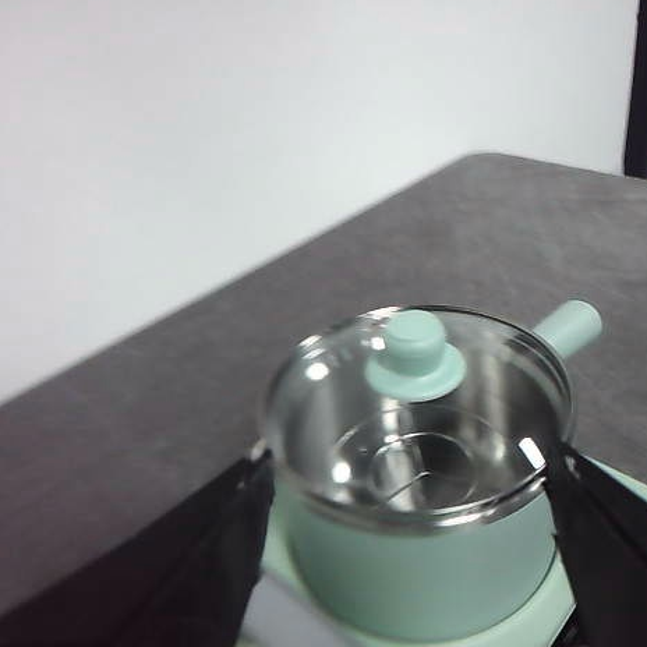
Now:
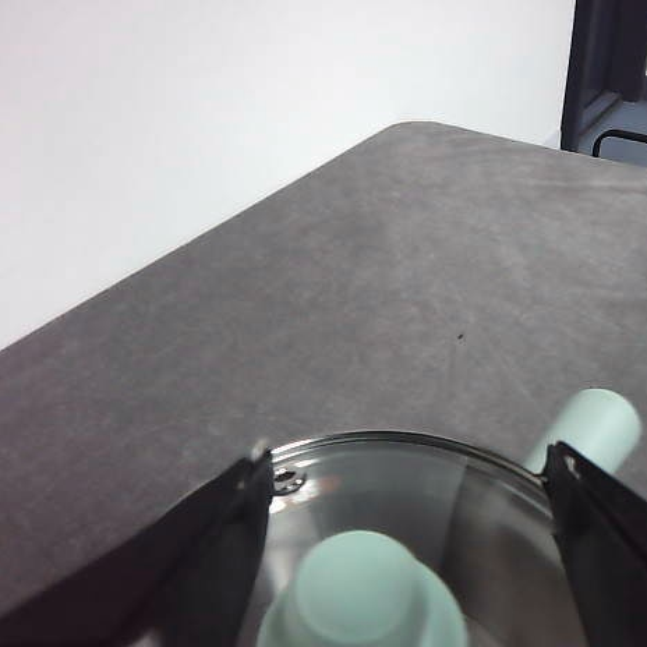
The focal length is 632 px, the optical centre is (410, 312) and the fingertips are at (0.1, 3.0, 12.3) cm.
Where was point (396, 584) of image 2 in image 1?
[433, 327]
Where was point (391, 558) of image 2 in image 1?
[430, 318]
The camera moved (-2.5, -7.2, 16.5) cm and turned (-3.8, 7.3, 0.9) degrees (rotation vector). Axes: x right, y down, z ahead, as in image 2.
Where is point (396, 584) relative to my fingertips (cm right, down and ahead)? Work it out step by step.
Match in image 1: (433, 327)
Lens distortion: small
With the camera's turn undone = (433, 327) rotated by (3.8, -7.3, -0.9) degrees = (352, 285)
Parallax in y = 285 - 584 = -299 px
Pixels from centre = 285 - 312 = -27 px
Depth = (focal length × move down - pixels from centre × move ahead) / parallax = (632 × (-7.2) - (-27) × 16.5) / (-299) = (-4550.4 - (-445.5)) / (-299) = -4104.9 / (-299) = 13.7 cm
Right of the camera = (x - centre x) × depth / focal length = (396 - 410) × 13.7 / 632 = -0.3 cm
Down from the camera = (y - centre y) × depth / focal length = (584 - 312) × 13.7 / 632 = 5.9 cm
Offset = (right, down, depth) - fingertips = (-0.3, 5.9, 13.7) - (0.1, 3.0, 12.3) = (-0.4, 2.9, 1.4) cm
Between the fingers? no
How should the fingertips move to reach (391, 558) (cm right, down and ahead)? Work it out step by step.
Match in image 1: (430, 318)
Lens distortion: small
With the camera's turn undone = (430, 318) rotated by (3.8, -7.3, -0.9) degrees = (349, 276)
Parallax in y = 276 - 558 = -282 px
Pixels from centre = 276 - 312 = -36 px
Depth = (focal length × move down - pixels from centre × move ahead) / parallax = (632 × (-7.2) - (-36) × 16.5) / (-282) = (-4550.4 - (-594)) / (-282) = -3956.4 / (-282) = 14.0 cm
Right of the camera = (x - centre x) × depth / focal length = (391 - 410) × 14.0 / 632 = -0.4 cm
Down from the camera = (y - centre y) × depth / focal length = (558 - 312) × 14.0 / 632 = 5.4 cm
Offset = (right, down, depth) - fingertips = (-0.4, 5.4, 14.0) - (0.1, 3.0, 12.3) = (-0.5, 2.4, 1.7) cm
Between the fingers? no
